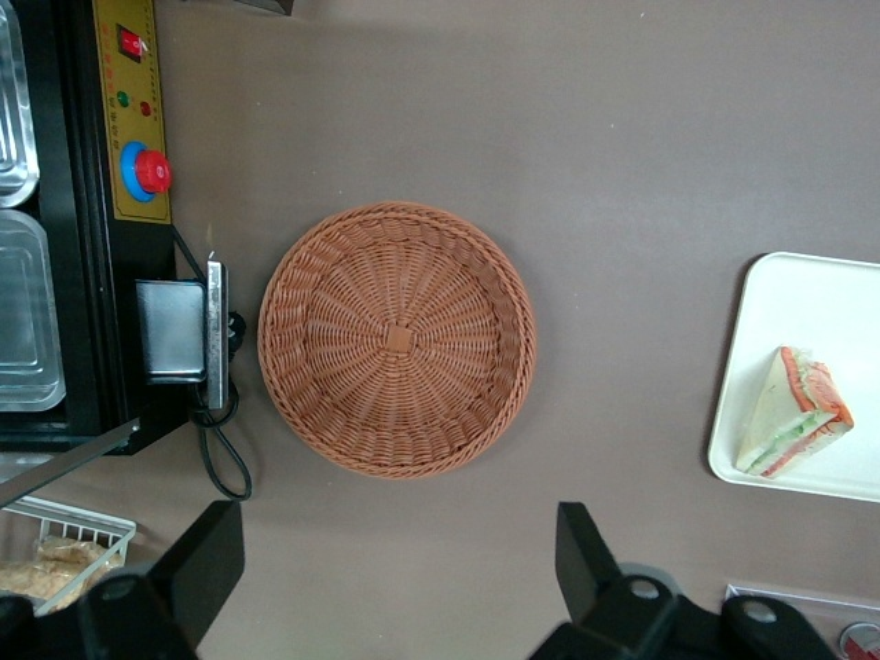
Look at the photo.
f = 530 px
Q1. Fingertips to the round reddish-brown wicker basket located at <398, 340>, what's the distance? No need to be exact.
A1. 0.44 m

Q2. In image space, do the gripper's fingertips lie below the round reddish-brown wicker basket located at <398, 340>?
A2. yes

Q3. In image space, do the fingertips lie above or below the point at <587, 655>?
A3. above

